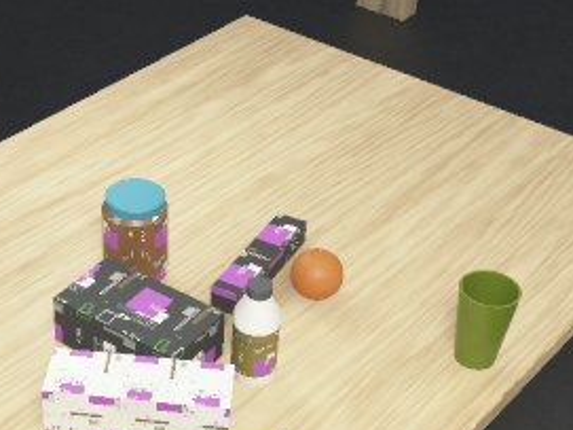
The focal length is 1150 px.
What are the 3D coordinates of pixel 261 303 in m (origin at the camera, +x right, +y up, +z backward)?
(-0.029, -0.100, -1.302)

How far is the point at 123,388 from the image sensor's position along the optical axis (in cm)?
123.6

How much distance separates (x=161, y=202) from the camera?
4.721 feet

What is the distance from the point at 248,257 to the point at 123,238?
171 mm

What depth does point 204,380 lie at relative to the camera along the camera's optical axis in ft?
4.128

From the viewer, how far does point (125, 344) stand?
4.336 ft

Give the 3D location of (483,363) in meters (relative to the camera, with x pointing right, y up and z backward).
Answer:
(0.232, -0.177, -1.408)

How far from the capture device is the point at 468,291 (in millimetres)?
1409

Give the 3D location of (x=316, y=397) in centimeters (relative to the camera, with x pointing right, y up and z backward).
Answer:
(3.4, -21.2, -135.2)

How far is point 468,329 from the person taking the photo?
138.1 centimetres

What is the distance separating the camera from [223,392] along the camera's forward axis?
1244 mm

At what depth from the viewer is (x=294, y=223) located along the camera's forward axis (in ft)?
5.179

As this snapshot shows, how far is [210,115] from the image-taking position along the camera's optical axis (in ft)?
6.147
